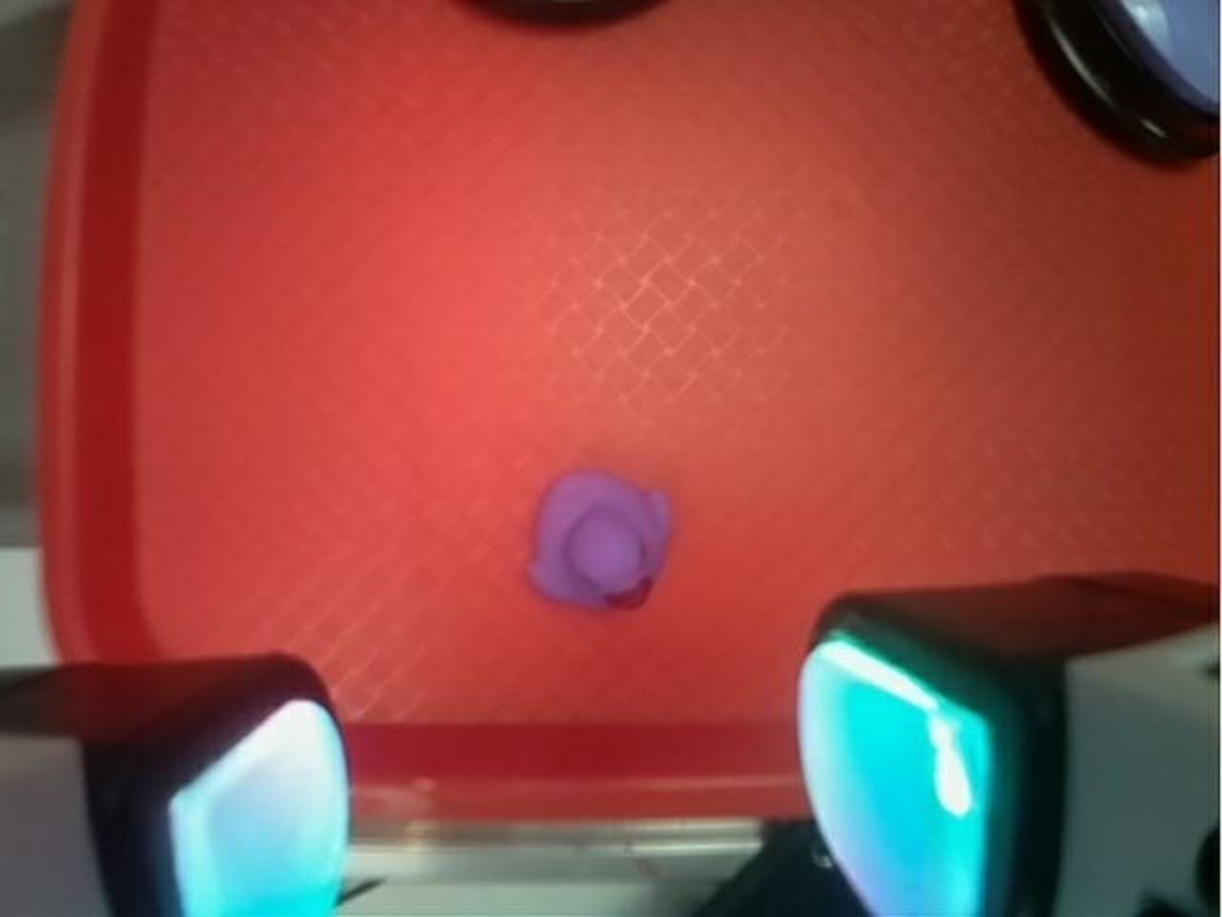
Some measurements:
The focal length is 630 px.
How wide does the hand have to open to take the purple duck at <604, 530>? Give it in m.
Roughly 0.029 m.
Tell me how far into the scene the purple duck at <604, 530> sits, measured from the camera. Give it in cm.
About 13.4 cm from the camera.
